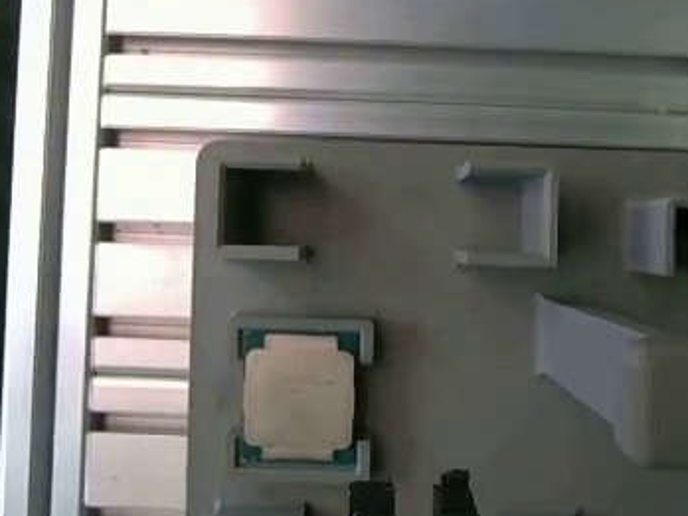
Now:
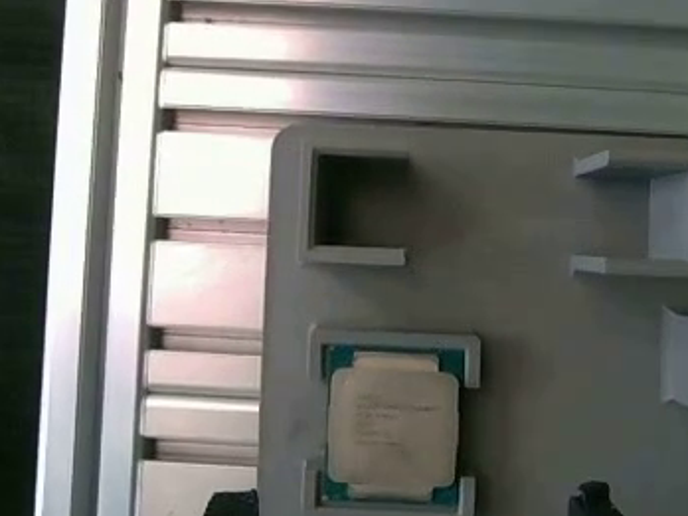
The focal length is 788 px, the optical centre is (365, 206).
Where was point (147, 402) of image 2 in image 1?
[94, 382]
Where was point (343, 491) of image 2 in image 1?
[258, 453]
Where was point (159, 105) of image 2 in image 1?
[100, 126]
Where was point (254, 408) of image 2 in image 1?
[184, 385]
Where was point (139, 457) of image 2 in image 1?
[87, 429]
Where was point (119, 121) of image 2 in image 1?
[67, 140]
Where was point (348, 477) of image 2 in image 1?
[262, 441]
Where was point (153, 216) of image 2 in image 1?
[97, 222]
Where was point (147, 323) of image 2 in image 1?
[93, 314]
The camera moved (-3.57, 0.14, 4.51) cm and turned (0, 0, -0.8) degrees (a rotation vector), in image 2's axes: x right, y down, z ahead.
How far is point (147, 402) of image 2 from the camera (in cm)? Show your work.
In image 1: (94, 382)
Lens distortion: small
With the camera's turn undone = (94, 382) rotated by (0, 0, 0.8) degrees = (92, 378)
Parallax in x = 92 - 147 = -55 px
Pixels from centre = 92 - 365 = -273 px
Depth = (focal length × move right - pixels from centre × move ahead) / parallax = (788 × (-3.57) - (-273) × 4.51) / (-55) = (-2813.16 - (-1231.23)) / (-55) = -1581.93 / (-55) = 28.8 cm
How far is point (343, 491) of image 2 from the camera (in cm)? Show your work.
In image 1: (258, 453)
Lens distortion: small
With the camera's turn undone = (258, 453) rotated by (0, 0, 0.8) degrees = (255, 451)
Parallax in x = 255 - 343 = -88 px
Pixels from centre = 255 - 365 = -110 px
Depth = (focal length × move right - pixels from centre × move ahead) / parallax = (788 × (-3.57) - (-110) × 4.51) / (-88) = (-2813.16 - (-496.1)) / (-88) = -2317.06 / (-88) = 26.3 cm
